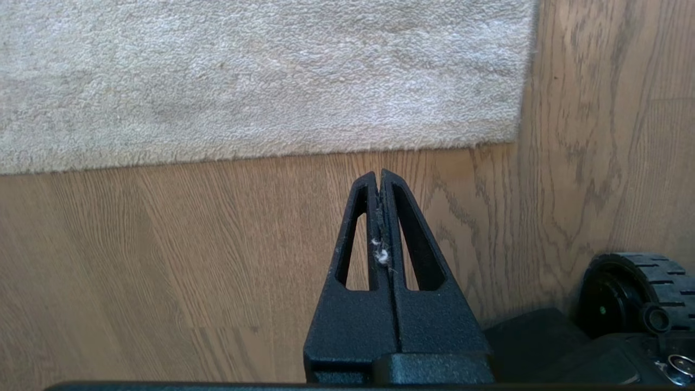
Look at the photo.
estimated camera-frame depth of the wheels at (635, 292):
0.42 m
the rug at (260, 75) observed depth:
0.40 m
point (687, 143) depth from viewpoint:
0.41 m
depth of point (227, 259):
0.51 m
